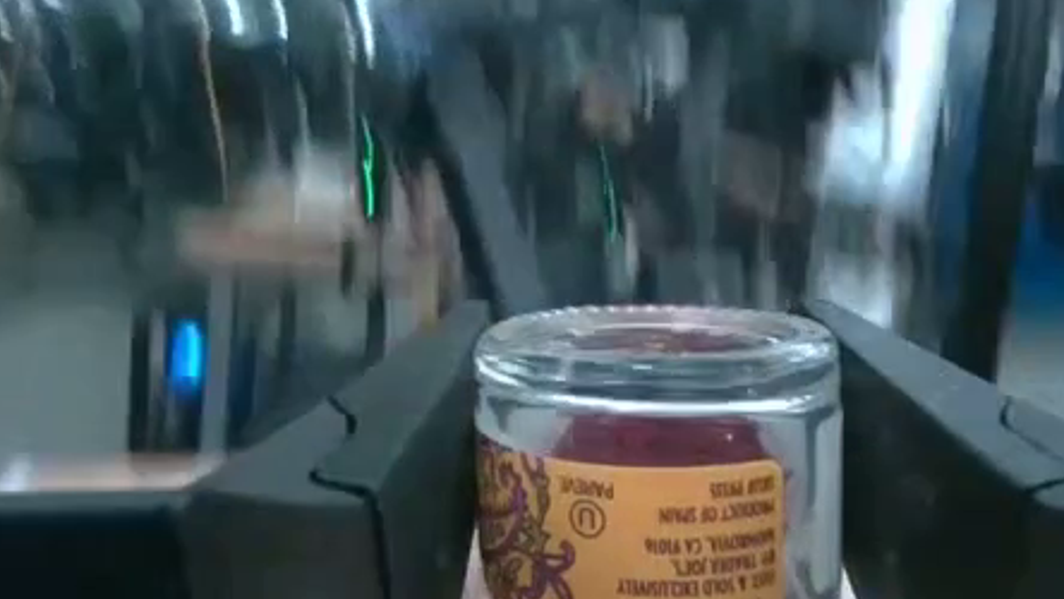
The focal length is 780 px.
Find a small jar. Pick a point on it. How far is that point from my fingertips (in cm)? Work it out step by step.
Where the fingertips would meet: pixel (652, 338), depth ≈ 11.0 cm
Small jar: pixel (657, 418), depth ≈ 7.6 cm
Ahead = object depth - fingertip depth = 7.6 - 11.0 = -3.4 cm
Right of the fingertips ≈ -0.3 cm
Down from the fingertips ≈ 0.2 cm
Straight-line distance = √(ahead² + right² + down²) = √((-3.4)² + (-0.3)² + 0.2²) = 3.4 cm
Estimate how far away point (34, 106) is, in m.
3.195
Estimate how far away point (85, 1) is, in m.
3.199
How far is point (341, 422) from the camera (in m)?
0.069
